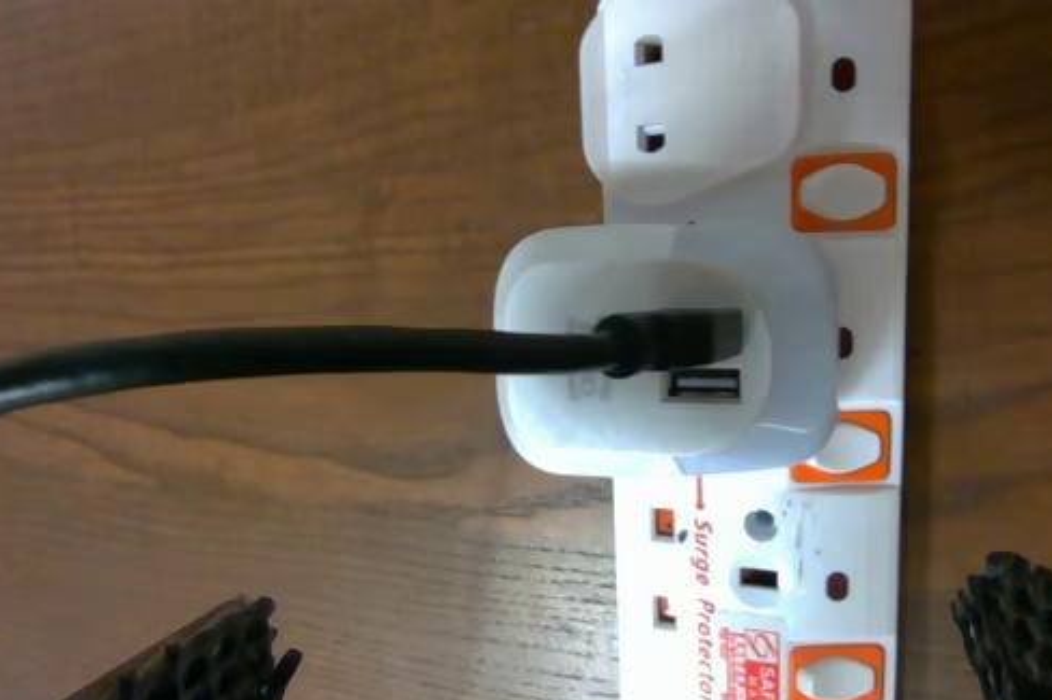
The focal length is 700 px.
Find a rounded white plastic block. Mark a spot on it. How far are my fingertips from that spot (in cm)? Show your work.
Where the fingertips would meet: at (591, 641), depth: about 9.5 cm
Rounded white plastic block: at (688, 61), depth: about 14.7 cm
Ahead = object depth - fingertip depth = 14.7 - 9.5 = 5.2 cm
Right of the fingertips: about 2.0 cm
Down from the fingertips: about -10.3 cm
Total distance = sqrt(ahead^2 + right^2 + down^2) = sqrt(5.2^2 + 2.0^2 + (-10.3)^2) = 11.7 cm
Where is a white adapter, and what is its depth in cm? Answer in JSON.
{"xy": [731, 416], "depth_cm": 12.4}
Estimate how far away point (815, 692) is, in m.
0.160
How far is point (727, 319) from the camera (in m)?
0.111
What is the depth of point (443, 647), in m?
0.229
